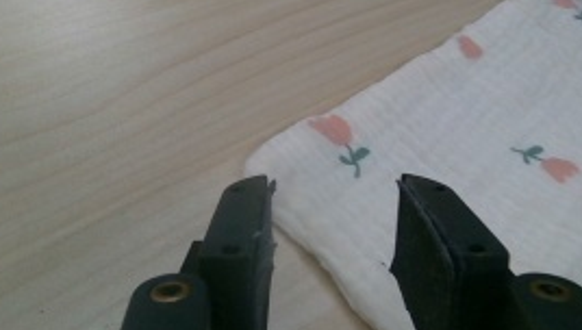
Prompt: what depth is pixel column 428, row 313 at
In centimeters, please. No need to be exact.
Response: 8 centimeters

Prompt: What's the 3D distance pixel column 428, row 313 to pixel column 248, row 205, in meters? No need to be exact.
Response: 0.04 meters

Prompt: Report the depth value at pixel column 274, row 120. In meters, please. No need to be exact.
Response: 0.18 meters

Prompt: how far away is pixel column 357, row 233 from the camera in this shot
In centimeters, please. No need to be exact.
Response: 16 centimeters

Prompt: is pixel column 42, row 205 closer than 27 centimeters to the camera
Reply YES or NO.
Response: YES

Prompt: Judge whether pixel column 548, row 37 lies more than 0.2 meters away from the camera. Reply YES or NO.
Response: YES

